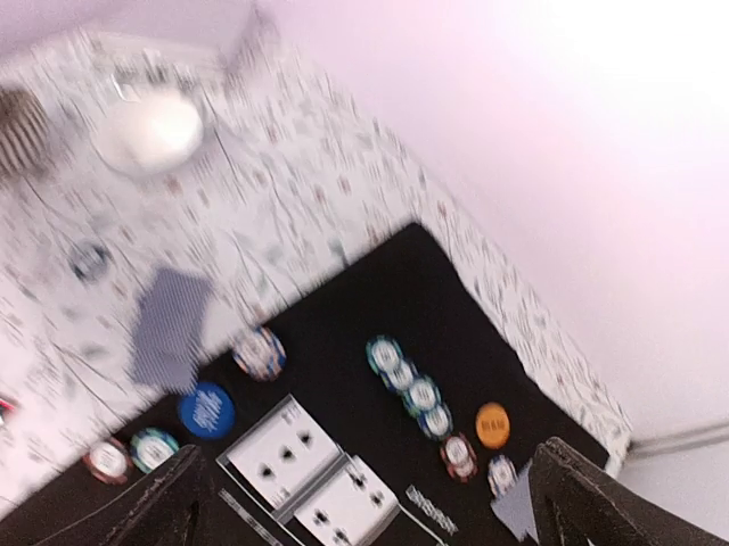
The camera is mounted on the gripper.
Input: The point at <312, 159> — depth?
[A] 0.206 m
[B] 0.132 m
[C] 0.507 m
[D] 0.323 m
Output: [C] 0.507 m
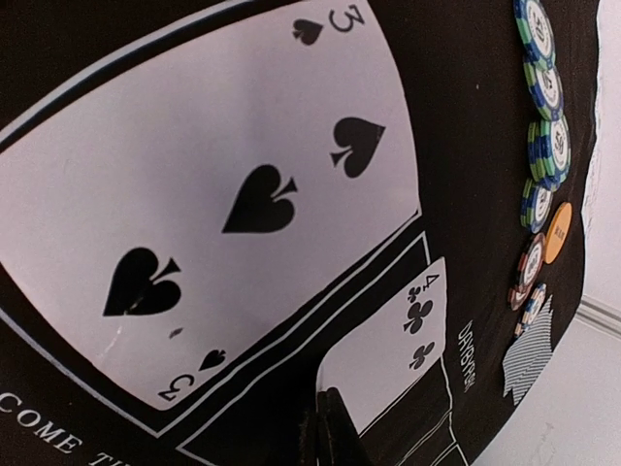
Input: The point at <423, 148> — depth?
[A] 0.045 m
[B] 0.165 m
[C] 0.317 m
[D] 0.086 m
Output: [D] 0.086 m
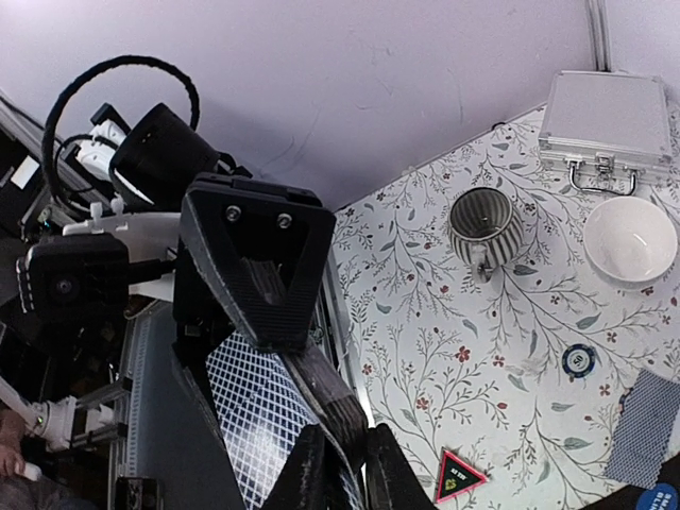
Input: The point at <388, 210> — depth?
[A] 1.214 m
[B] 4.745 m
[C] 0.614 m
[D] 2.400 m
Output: [C] 0.614 m
